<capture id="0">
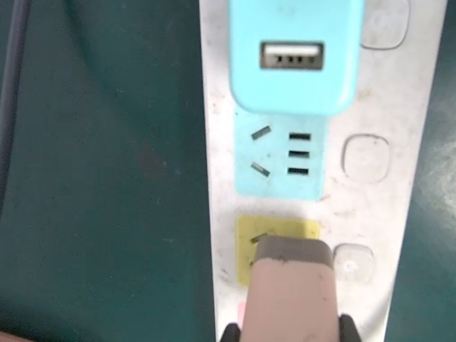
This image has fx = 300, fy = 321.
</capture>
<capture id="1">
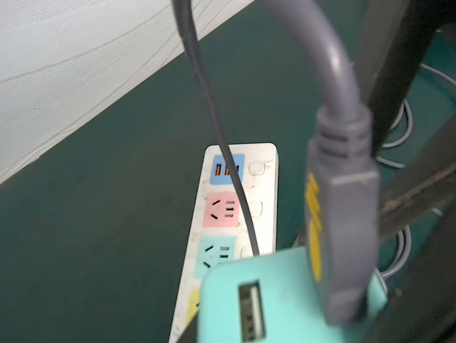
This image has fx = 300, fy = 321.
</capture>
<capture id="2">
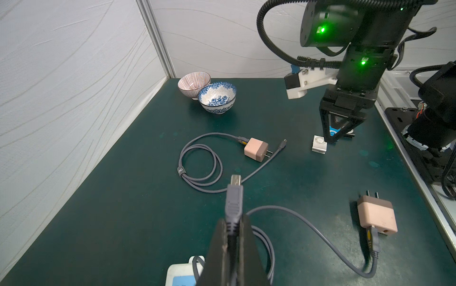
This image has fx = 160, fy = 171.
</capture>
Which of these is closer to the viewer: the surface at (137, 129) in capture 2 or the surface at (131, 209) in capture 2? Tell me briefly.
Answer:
the surface at (131, 209) in capture 2
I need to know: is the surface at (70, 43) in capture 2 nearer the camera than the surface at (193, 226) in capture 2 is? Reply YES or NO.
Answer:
NO.
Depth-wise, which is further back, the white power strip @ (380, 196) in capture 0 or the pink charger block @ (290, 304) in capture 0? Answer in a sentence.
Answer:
The white power strip is farther.
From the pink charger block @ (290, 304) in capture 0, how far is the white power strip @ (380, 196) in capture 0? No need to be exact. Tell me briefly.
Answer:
Roughly 0.05 metres in a straight line.
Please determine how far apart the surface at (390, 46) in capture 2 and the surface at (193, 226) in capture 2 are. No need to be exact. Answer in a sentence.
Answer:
It's about 0.39 metres.
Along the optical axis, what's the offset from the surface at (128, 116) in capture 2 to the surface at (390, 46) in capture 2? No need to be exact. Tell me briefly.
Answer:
Around -0.35 metres, I think.
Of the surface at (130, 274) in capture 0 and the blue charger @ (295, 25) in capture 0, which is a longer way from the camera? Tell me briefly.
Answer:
Probably the surface at (130, 274) in capture 0.
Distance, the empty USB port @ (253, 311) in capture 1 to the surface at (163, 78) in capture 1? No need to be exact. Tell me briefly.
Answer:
About 0.44 metres.
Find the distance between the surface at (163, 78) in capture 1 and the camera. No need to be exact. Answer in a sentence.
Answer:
It's roughly 0.47 metres from the lens.
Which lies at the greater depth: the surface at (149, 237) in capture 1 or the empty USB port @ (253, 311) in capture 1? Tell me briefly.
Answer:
The surface at (149, 237) in capture 1, by depth.
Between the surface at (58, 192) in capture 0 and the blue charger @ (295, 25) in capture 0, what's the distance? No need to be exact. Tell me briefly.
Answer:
Estimated: 0.16 metres.
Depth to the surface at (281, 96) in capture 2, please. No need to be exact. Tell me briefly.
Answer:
Approximately 0.52 metres.
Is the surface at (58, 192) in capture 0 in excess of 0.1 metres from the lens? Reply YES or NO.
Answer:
YES.
